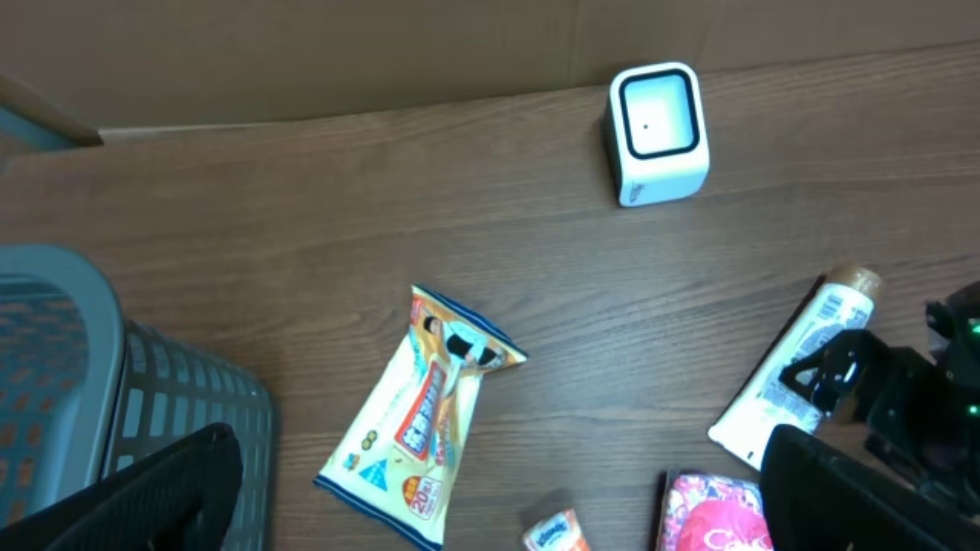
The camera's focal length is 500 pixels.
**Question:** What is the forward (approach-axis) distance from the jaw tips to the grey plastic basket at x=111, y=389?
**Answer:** Approx. 127 mm.

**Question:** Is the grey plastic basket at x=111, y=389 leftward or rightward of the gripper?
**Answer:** Left.

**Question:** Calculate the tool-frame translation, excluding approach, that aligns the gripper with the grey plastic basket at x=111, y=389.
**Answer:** Left by 192 mm and down by 88 mm.

